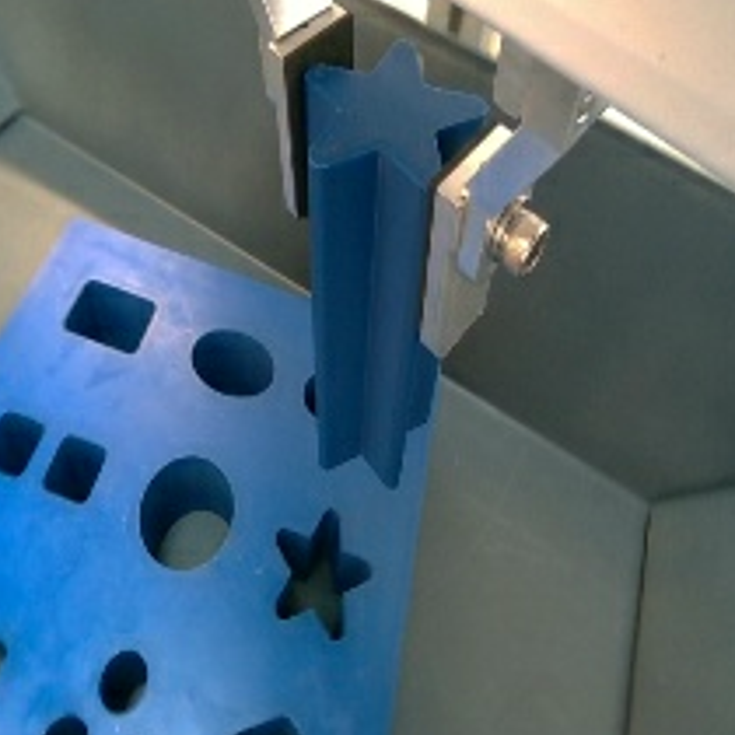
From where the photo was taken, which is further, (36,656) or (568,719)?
(568,719)

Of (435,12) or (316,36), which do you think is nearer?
(316,36)

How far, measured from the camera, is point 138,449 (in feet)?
0.866

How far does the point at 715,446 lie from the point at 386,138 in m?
0.291

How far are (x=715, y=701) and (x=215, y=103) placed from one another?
1.238 ft

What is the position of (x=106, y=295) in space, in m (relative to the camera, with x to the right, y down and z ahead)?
(-0.150, -0.031, 0.308)

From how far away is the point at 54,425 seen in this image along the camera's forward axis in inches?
10.33

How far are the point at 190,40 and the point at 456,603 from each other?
30.3 cm

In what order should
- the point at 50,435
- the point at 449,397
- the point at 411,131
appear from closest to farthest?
the point at 411,131, the point at 50,435, the point at 449,397

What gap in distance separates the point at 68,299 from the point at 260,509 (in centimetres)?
14.2

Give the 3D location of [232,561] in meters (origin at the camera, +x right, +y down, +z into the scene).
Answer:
(-0.062, 0.066, 0.248)

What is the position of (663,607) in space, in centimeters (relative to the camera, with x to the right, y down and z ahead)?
(16.6, 10.1, 31.1)

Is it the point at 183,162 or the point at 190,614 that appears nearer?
the point at 190,614

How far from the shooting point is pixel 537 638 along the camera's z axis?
0.306 meters

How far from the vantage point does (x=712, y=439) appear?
0.320 m

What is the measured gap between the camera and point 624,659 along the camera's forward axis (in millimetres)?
309

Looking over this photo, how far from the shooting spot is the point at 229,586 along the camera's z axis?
0.244m

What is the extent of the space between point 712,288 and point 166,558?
0.305 m

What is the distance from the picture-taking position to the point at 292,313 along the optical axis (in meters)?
0.314

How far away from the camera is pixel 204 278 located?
0.315 m

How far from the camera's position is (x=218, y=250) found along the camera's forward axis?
1.280 ft

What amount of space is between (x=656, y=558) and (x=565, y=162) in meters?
0.184

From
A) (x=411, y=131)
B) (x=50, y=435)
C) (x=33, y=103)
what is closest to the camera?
(x=411, y=131)
